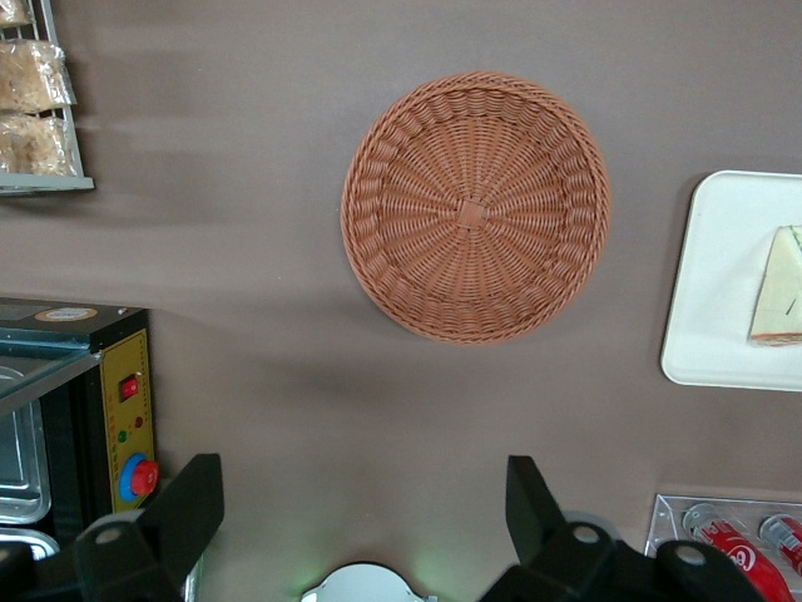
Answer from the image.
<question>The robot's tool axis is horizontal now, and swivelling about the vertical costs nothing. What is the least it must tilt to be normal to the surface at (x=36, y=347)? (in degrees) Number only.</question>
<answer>83</answer>
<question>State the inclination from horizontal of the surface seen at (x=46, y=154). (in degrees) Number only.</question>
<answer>16</answer>
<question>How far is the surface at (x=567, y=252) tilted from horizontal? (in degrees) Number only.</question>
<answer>53</answer>
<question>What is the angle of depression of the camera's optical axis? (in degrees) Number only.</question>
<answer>77</answer>
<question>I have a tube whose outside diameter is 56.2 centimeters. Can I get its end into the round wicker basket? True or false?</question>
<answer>False</answer>
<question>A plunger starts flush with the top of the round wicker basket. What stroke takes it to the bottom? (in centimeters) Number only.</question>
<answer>4.8</answer>
